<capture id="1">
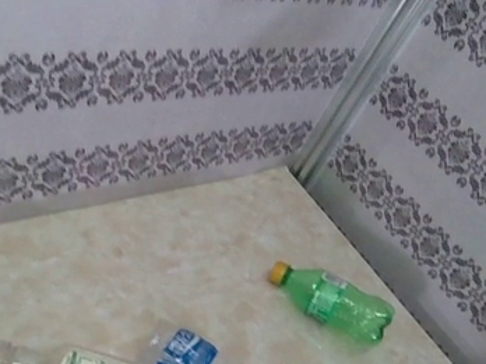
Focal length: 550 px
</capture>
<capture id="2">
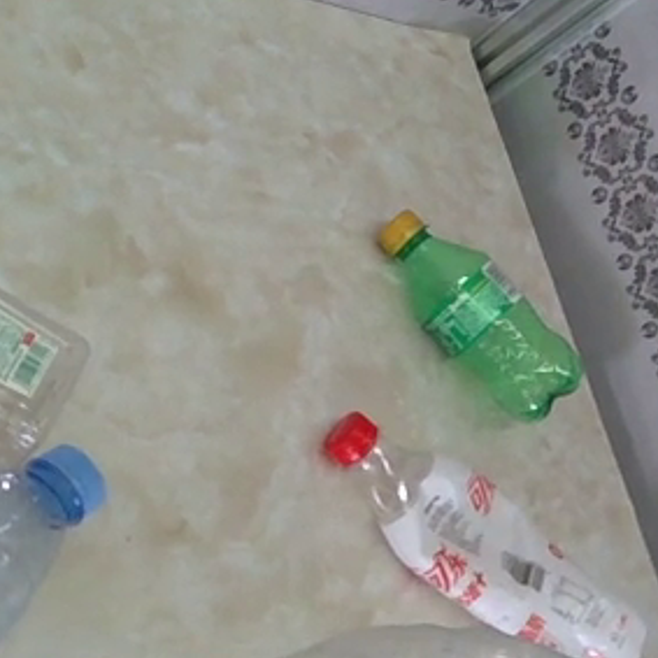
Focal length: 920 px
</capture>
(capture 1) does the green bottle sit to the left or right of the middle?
Right.
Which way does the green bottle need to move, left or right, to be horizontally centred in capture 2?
Left.
